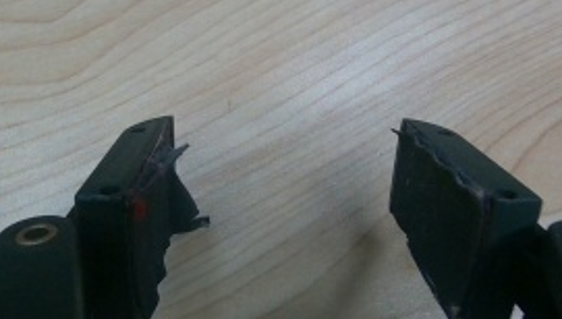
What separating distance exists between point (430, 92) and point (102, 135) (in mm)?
97

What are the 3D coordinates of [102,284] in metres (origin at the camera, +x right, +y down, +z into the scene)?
(-0.029, 0.021, 0.072)

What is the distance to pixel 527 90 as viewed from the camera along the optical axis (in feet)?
0.46

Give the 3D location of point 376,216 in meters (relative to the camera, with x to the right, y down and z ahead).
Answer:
(0.024, 0.015, 0.120)

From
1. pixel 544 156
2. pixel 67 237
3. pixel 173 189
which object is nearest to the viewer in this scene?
pixel 67 237

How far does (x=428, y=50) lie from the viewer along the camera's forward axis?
0.478ft

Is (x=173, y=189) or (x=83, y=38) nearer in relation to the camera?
(x=173, y=189)

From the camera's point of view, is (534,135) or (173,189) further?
(534,135)

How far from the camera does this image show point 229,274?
0.11 meters

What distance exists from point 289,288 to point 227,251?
1.8cm

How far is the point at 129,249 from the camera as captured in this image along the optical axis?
0.07 m

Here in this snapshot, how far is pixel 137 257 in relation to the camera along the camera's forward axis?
0.241ft

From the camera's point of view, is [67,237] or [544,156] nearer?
[67,237]

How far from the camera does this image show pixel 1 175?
11.6 centimetres

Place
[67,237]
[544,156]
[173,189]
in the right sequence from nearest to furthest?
[67,237] < [173,189] < [544,156]

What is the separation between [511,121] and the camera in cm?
13.6

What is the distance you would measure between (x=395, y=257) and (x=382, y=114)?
0.137 ft

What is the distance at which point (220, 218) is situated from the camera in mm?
116

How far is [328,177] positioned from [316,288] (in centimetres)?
3.0

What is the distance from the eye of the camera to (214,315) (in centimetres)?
10.6

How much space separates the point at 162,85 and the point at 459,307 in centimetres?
9.6

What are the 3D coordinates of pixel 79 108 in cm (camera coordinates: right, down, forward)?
(-5.9, -1.5, 12.7)
